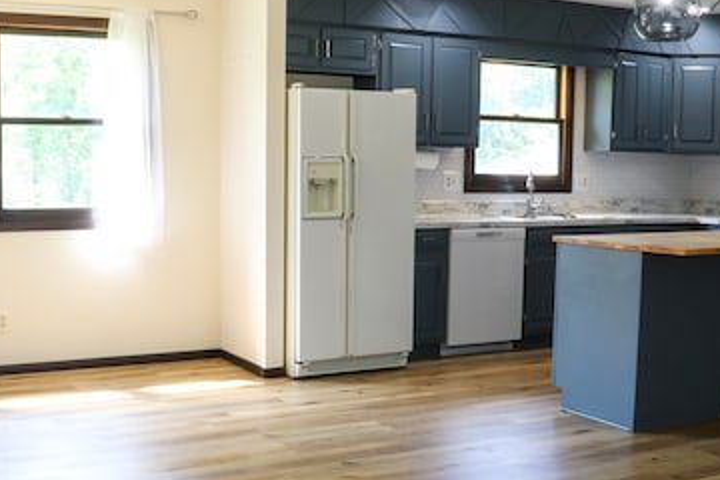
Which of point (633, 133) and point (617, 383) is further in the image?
point (633, 133)

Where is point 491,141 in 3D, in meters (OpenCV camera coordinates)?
(0.93, -0.71, 7.75)

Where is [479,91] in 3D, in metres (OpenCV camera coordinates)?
(0.78, -0.98, 7.18)

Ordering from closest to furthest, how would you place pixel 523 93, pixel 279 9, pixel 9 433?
pixel 9 433, pixel 279 9, pixel 523 93

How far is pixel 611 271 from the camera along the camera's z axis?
5.26 metres

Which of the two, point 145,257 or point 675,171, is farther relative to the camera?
point 675,171

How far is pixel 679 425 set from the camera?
5.32 m

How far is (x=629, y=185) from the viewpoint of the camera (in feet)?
27.7

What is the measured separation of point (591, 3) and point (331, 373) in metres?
3.27

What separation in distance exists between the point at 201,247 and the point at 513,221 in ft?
6.77

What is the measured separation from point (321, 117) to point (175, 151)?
1.00 m

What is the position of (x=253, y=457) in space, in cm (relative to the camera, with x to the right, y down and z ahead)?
(-46, 94, 460)

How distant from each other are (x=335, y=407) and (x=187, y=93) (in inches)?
88.1

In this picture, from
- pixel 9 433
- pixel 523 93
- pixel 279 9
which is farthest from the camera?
pixel 523 93

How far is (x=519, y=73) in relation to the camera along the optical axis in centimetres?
782

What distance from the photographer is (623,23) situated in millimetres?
7834

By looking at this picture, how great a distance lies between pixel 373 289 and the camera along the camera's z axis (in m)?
6.42

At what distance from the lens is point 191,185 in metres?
6.63

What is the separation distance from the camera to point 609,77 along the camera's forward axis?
7.90 metres

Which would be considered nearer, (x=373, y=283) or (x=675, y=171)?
(x=373, y=283)

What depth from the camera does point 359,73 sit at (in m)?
6.66

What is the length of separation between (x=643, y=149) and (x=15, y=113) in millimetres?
4503

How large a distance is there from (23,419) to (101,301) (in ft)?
4.49
